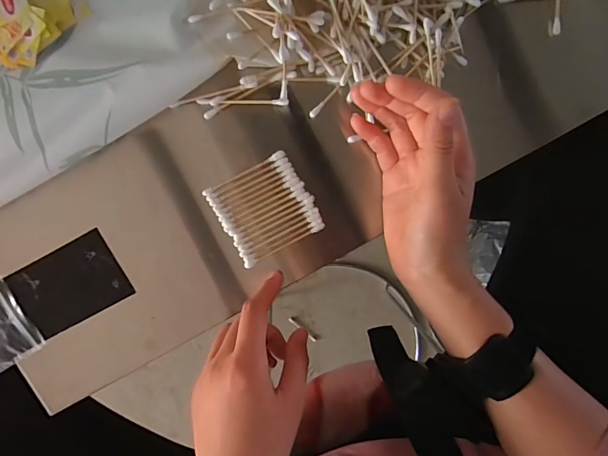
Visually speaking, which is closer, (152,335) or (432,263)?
(432,263)

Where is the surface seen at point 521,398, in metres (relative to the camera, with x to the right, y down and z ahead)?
(0.145, 0.114, 0.273)

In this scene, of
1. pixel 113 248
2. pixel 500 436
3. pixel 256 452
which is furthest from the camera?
pixel 113 248

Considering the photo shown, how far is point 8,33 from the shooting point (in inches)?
12.27

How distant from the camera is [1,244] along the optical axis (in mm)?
333

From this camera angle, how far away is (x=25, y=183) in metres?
0.318

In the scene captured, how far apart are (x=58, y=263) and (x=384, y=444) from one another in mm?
301

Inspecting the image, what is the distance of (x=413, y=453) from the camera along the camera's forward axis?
32.3 cm

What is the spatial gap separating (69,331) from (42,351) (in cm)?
2.7

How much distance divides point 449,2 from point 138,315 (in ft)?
1.130

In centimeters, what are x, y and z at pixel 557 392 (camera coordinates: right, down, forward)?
(16.7, 10.9, 26.9)

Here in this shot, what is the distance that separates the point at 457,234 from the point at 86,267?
0.284 metres

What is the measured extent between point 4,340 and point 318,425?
28.0 cm

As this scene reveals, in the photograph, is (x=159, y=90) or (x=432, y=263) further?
(x=159, y=90)

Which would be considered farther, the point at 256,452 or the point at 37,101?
the point at 37,101

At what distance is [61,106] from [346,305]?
2.183ft

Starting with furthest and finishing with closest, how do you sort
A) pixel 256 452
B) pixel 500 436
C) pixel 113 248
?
pixel 113 248, pixel 500 436, pixel 256 452

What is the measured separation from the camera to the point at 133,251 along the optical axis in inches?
13.36

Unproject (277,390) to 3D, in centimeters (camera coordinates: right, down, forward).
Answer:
(-1.8, 11.2, 28.4)

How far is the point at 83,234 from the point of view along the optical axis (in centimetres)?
33.3

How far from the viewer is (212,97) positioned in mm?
321

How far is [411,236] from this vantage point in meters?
0.265

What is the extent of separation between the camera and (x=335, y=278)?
853 millimetres
